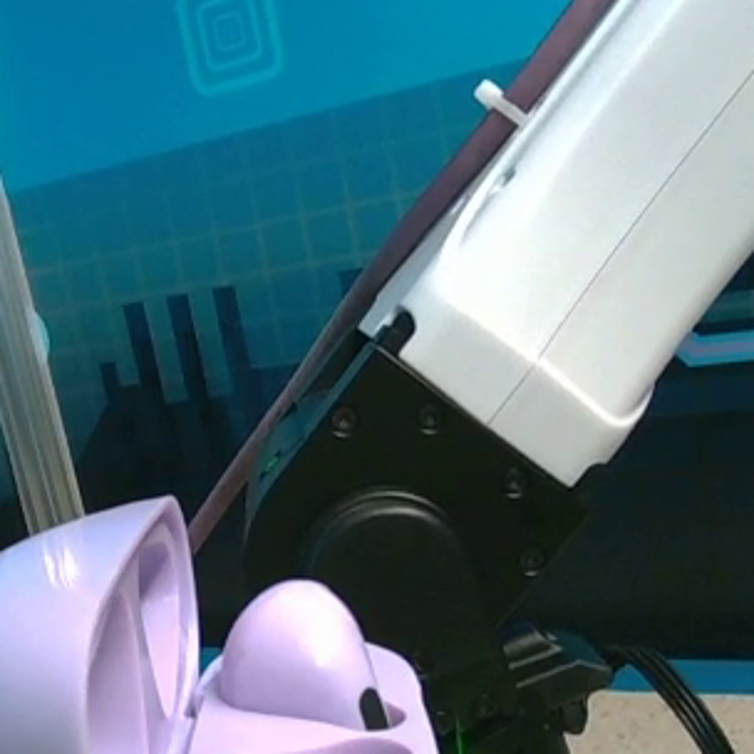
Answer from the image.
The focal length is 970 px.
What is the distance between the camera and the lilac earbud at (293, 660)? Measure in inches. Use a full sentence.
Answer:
The lilac earbud at (293, 660) sits 3.2 in from the camera.
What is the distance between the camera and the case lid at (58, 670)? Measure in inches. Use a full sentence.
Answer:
The case lid at (58, 670) sits 2.4 in from the camera.
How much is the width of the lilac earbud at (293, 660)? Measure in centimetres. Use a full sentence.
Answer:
Edge to edge, the lilac earbud at (293, 660) spans 1.2 cm.
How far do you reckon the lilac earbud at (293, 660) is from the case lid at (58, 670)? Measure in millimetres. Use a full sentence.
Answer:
Taking depth into account, the lilac earbud at (293, 660) and the case lid at (58, 670) are 26 mm apart.
